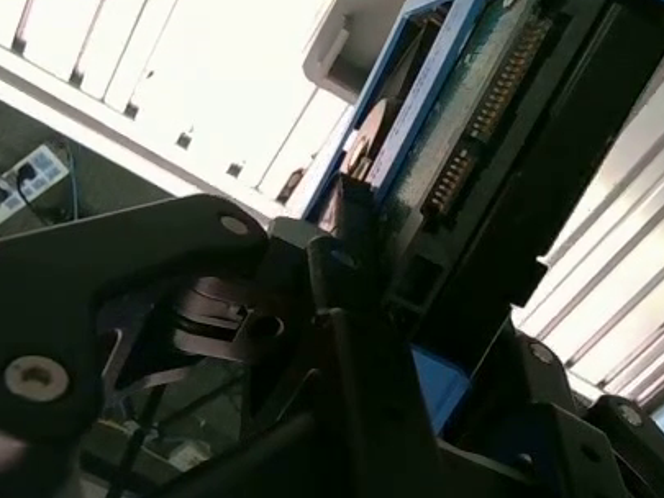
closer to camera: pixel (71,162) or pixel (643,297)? Pixel (643,297).
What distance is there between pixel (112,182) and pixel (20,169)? 7.3in.
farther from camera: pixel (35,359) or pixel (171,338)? Pixel (171,338).
